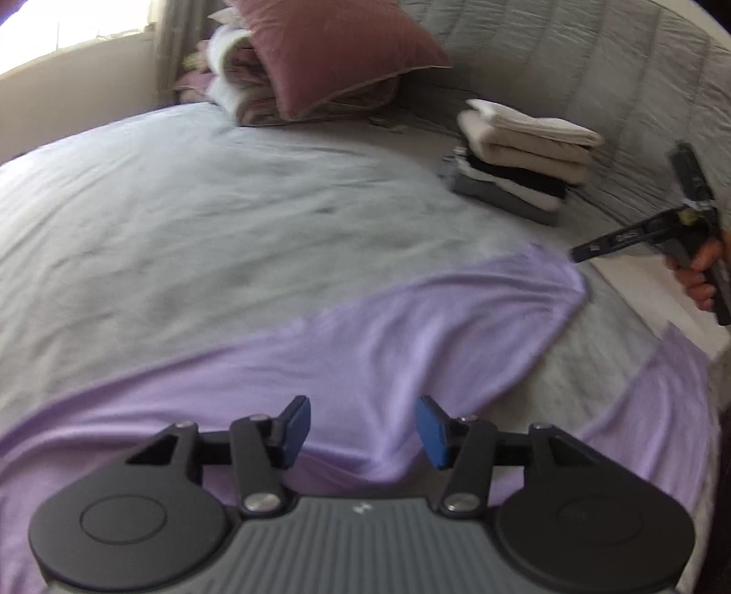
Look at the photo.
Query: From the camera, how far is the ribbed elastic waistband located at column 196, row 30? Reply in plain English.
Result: I can't find the ribbed elastic waistband in this picture.
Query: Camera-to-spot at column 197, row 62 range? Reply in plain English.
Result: That's 1.293 m.
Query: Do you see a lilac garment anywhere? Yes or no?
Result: yes
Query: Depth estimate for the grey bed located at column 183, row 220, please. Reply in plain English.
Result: Somewhere near 0.347 m.
